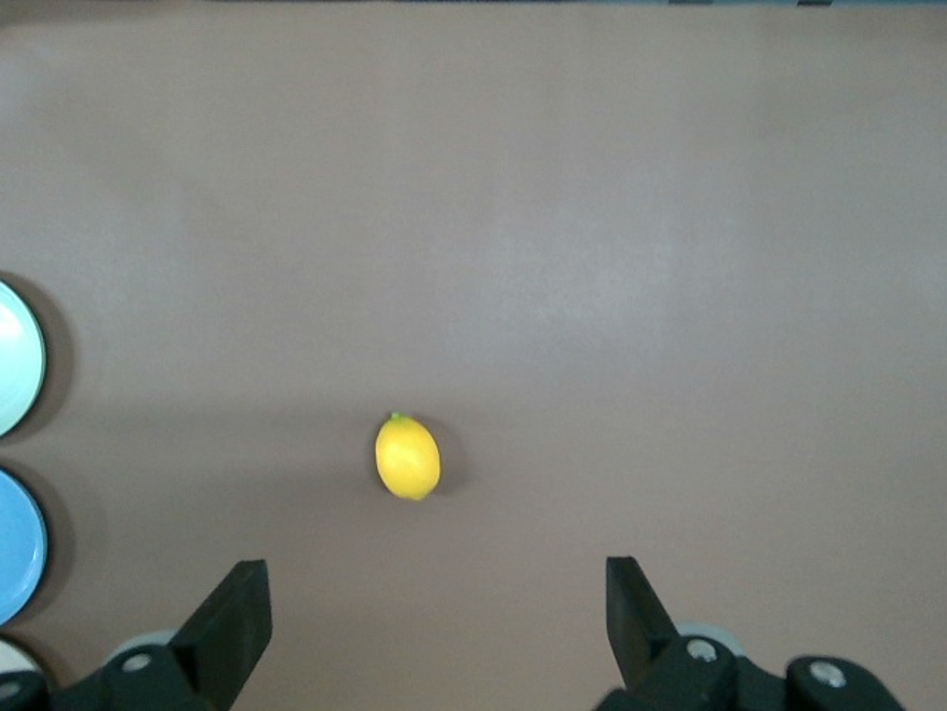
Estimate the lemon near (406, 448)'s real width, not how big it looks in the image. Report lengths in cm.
6.4 cm

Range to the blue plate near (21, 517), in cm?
63.5 cm

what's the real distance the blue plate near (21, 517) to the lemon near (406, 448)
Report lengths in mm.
451 mm

